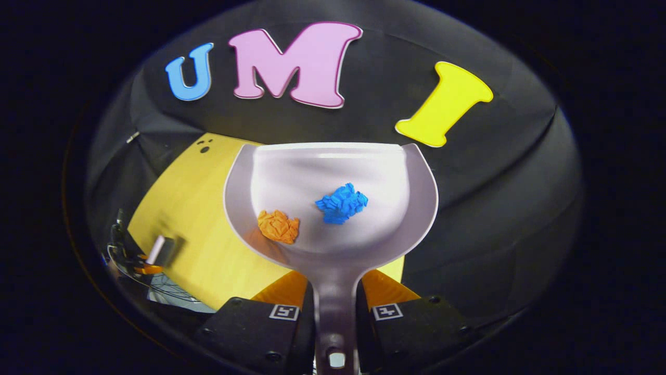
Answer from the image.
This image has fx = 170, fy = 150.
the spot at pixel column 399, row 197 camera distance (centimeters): 16
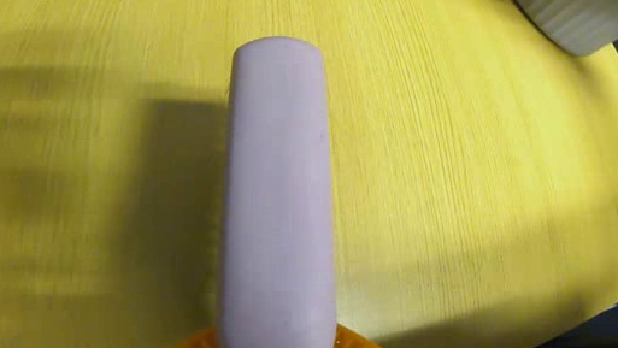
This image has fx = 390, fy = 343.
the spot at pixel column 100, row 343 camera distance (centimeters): 18
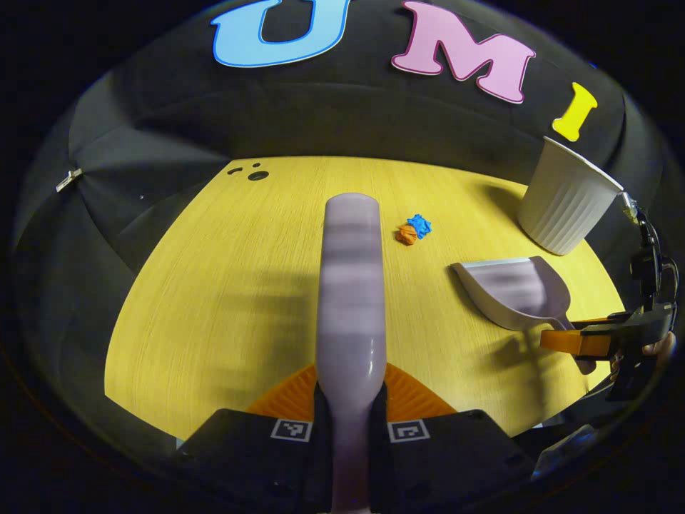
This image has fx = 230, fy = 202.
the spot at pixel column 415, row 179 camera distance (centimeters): 54
